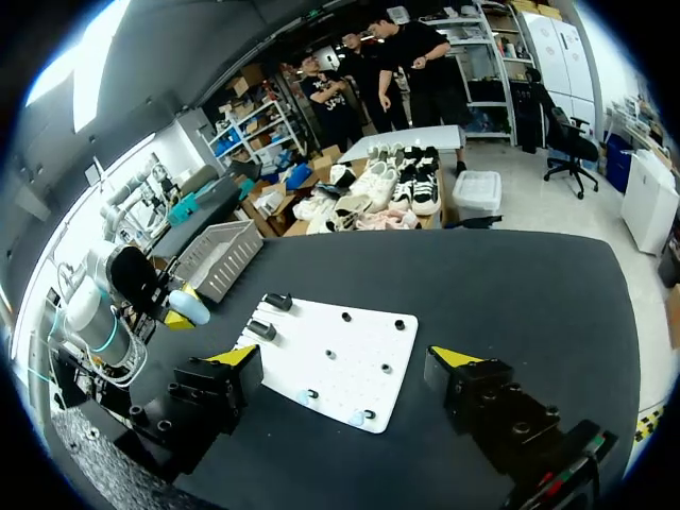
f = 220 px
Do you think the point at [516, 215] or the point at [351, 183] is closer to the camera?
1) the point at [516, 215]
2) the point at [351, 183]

2

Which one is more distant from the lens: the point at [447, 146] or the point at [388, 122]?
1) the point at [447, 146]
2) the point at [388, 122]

2

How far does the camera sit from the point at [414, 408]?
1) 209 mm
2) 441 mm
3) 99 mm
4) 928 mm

1

